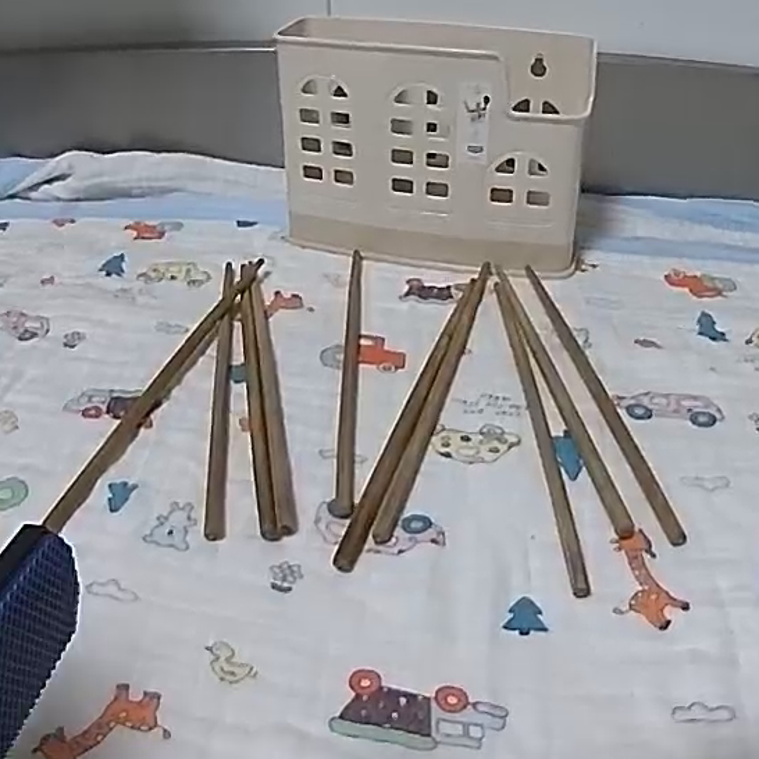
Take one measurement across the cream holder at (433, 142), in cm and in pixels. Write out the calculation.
Real size ≈ 19.1 cm
Opposite edges: (280, 122), (583, 159)
Size in pixels = √((583 - 280)² + (159 - 122)²) = 305 px
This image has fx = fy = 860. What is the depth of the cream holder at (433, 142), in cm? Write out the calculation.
Distance = focal length × real size / size in pixels = 860 × 19.1 / 305 = 53.9 cm
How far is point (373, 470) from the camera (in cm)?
37.5
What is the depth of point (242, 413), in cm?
41.5
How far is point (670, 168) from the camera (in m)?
0.619
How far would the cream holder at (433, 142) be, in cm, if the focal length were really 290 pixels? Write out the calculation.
Distance = focal length × real size / size in pixels = 290 × 19.1 / 305 = 18.2 cm
